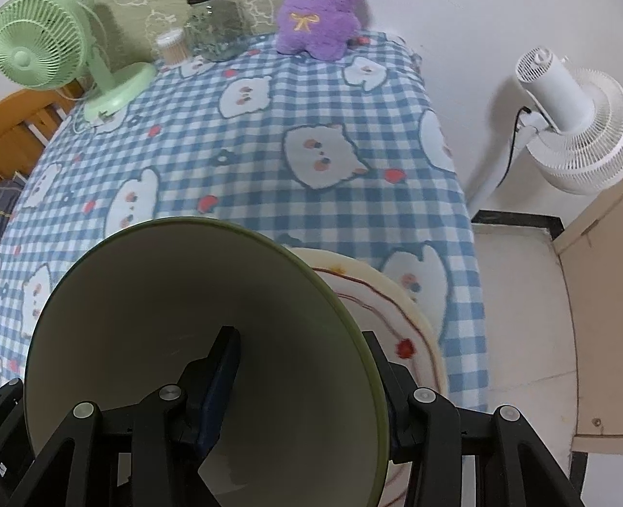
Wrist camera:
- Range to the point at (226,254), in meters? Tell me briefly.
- The point at (226,254) is at a depth of 0.096 meters.
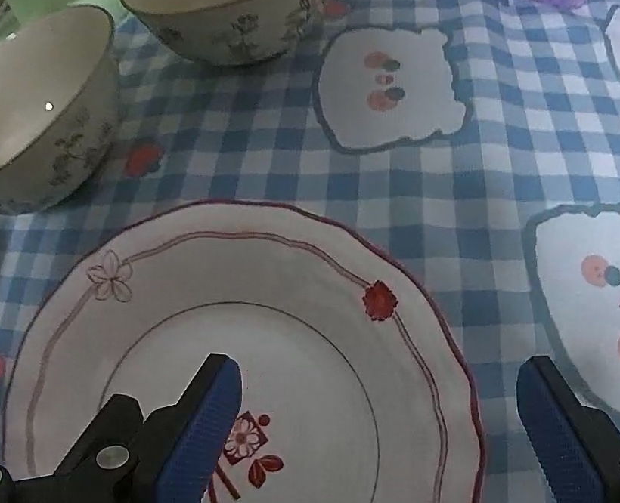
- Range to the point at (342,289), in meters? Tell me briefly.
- The point at (342,289) is at a depth of 0.162 meters.
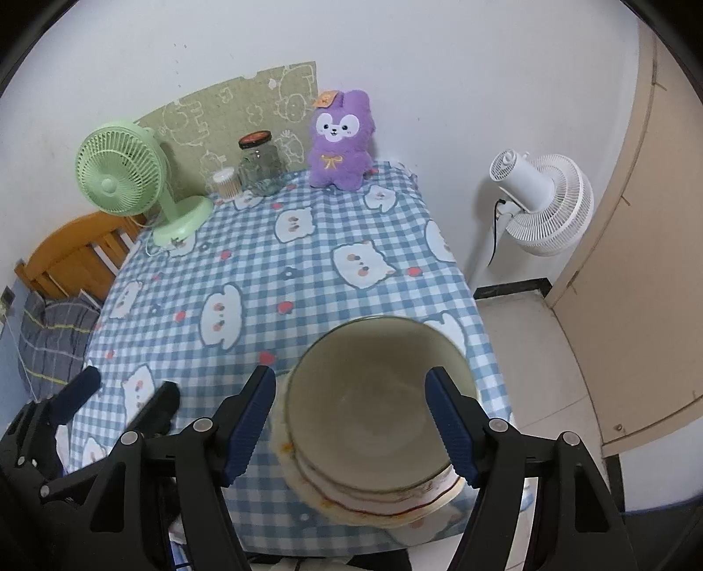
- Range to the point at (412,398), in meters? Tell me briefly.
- The point at (412,398) is at a depth of 0.200 meters.
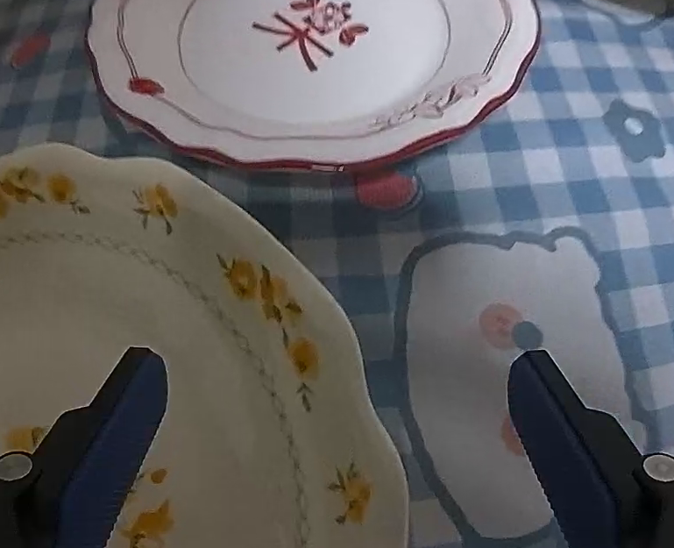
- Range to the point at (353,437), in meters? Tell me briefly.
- The point at (353,437) is at a depth of 0.127 meters.
